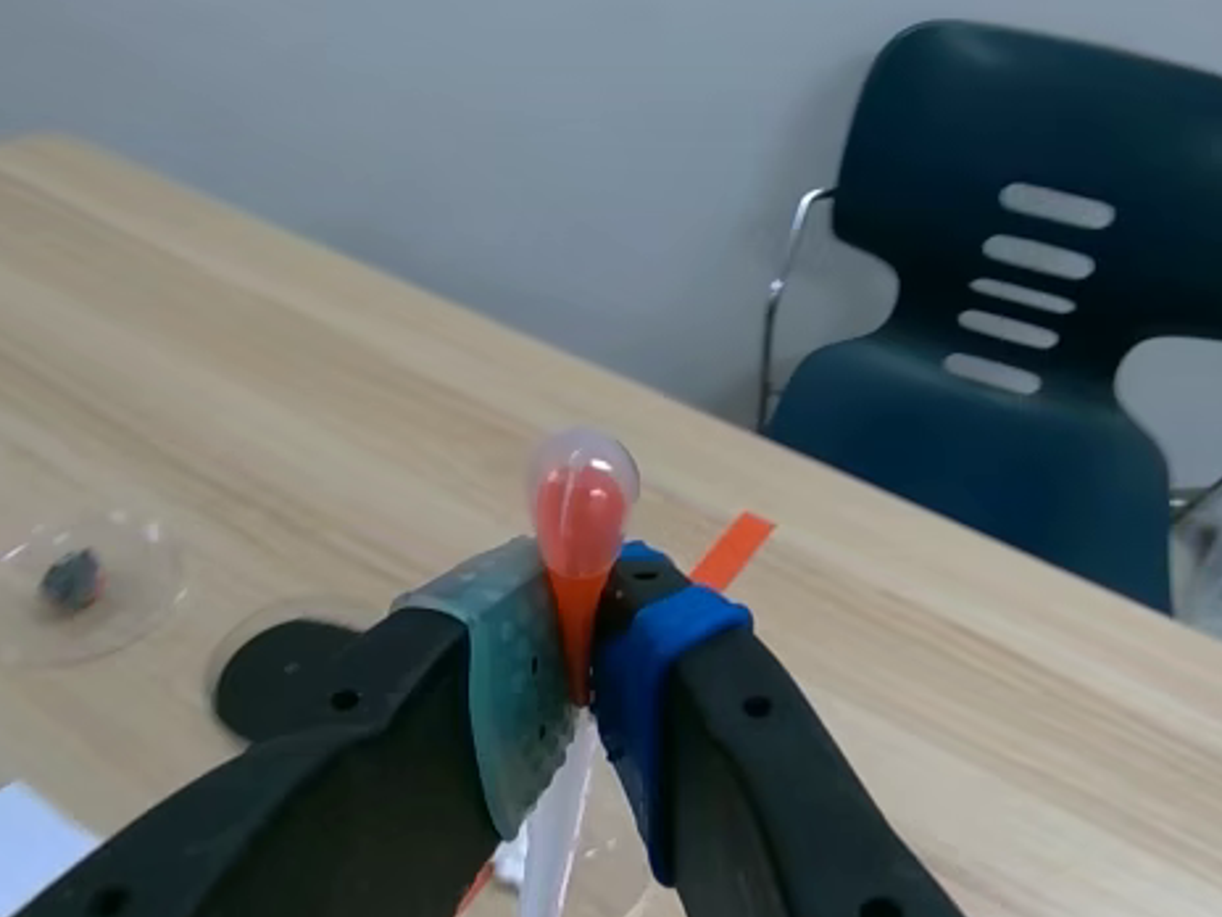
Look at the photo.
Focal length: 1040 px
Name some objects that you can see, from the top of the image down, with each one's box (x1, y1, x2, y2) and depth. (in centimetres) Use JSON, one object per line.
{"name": "orange strip", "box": [690, 511, 774, 590], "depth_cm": 54.5}
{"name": "clear petri dish", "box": [205, 596, 387, 743], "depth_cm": 45.9}

